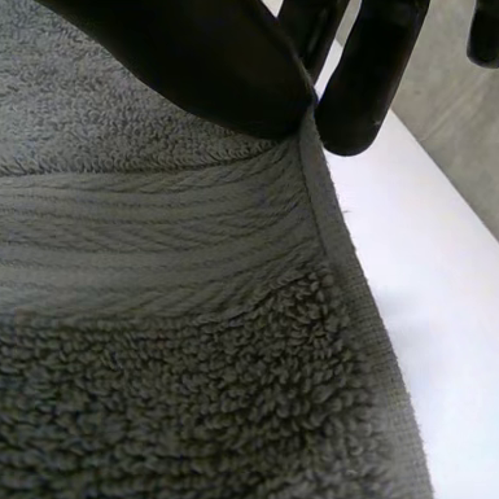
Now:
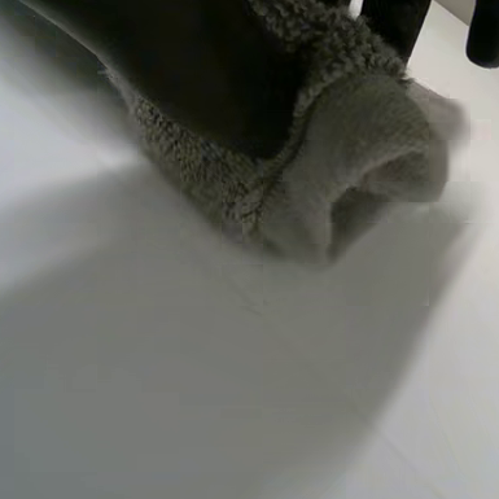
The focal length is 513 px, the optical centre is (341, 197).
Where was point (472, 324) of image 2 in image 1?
out of view
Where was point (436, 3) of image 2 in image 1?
out of view
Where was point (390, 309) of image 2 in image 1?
out of view
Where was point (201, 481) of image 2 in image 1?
out of view
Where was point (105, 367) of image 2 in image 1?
out of view
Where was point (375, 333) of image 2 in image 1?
out of view
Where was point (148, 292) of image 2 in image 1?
out of view
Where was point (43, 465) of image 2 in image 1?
out of view
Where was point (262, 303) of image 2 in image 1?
out of view
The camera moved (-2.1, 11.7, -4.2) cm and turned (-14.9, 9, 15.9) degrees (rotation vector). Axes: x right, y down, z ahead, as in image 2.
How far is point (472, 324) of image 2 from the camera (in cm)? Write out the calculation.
In image 1: out of view, so can't triangulate
Depth ≈ 32.9 cm
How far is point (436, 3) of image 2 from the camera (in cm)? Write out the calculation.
In image 1: out of view, so can't triangulate
Depth ≈ 59.8 cm
